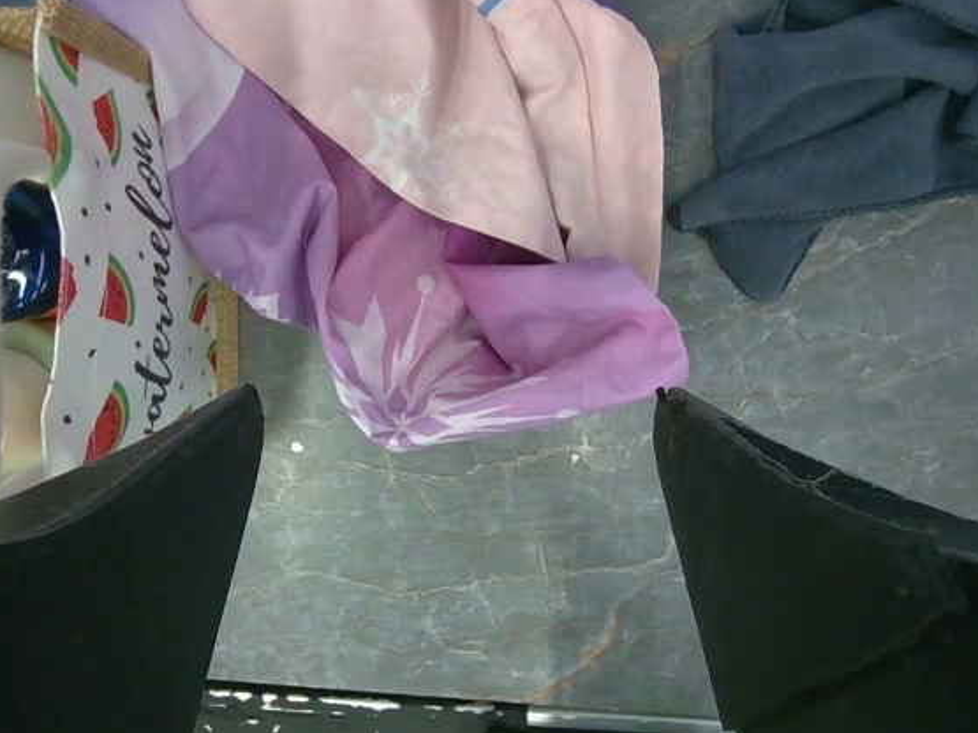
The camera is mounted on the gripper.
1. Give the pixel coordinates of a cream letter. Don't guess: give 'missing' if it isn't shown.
missing
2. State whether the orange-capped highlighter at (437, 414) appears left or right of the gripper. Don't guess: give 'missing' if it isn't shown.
missing
3. which way to nudge the arm for the dark grey cloth at (862, 87), left or right
Don't guess: give 'missing' if it isn't shown.
right
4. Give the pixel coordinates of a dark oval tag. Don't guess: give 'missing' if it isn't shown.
missing
